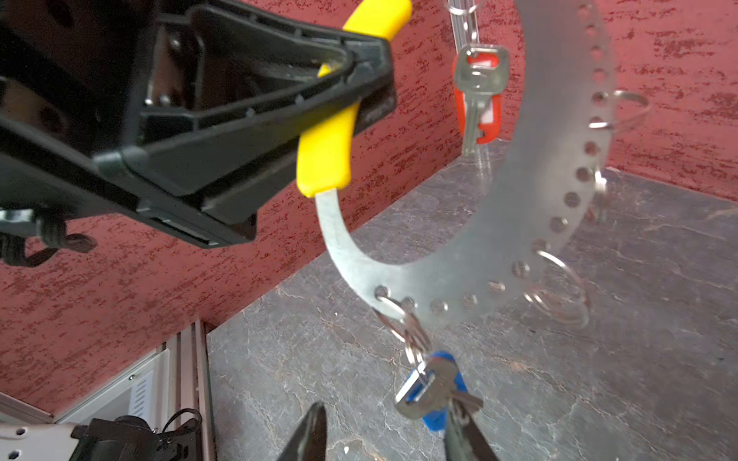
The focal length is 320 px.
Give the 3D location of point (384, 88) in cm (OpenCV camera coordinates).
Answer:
(0.6, -4.5, 11.0)

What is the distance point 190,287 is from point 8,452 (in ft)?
1.15

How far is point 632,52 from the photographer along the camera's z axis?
1.400 feet

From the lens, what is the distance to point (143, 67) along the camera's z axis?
96 millimetres

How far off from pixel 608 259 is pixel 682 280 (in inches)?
2.88

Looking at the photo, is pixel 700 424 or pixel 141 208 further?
pixel 700 424

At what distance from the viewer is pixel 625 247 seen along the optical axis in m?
0.40

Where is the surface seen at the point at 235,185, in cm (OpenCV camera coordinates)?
(-4.7, -1.5, 11.5)

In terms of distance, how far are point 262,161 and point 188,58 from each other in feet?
0.12

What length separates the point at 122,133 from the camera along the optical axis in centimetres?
9.1

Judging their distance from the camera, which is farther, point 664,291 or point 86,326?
point 86,326

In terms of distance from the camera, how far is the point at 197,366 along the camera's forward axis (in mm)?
535

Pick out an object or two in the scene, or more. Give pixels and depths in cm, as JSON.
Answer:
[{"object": "yellow sleeve", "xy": [330, 147], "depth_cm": 10.3}]

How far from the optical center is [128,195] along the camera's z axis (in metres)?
0.11

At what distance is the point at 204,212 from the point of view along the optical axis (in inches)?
4.66

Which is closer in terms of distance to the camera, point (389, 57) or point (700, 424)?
point (389, 57)

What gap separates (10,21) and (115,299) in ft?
2.00

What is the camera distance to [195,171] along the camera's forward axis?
99 millimetres
